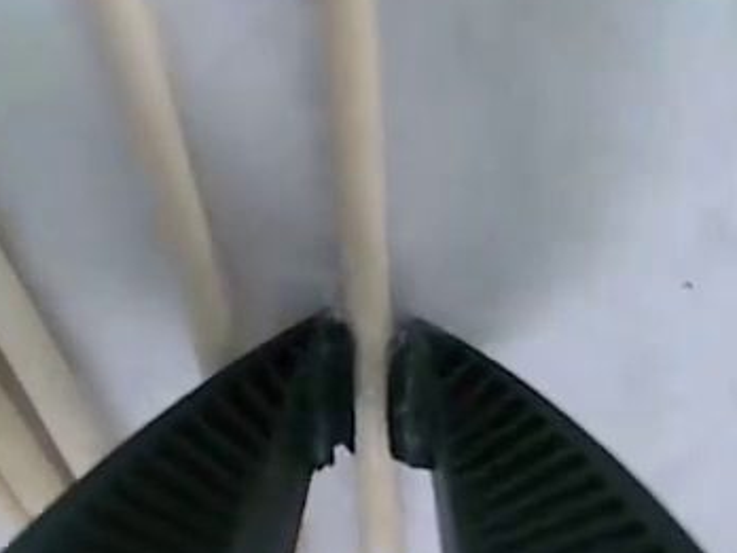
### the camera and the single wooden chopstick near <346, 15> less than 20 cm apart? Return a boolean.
true

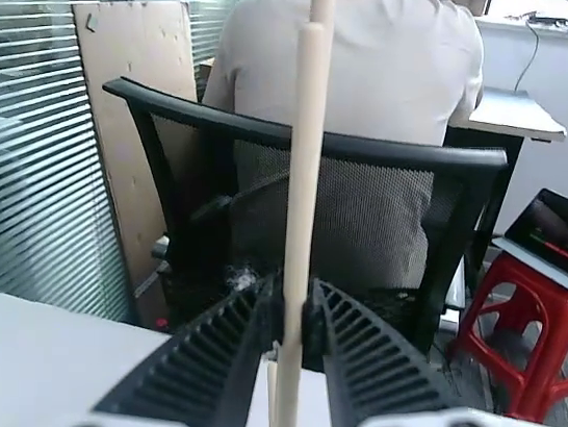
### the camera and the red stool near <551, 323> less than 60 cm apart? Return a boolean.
false

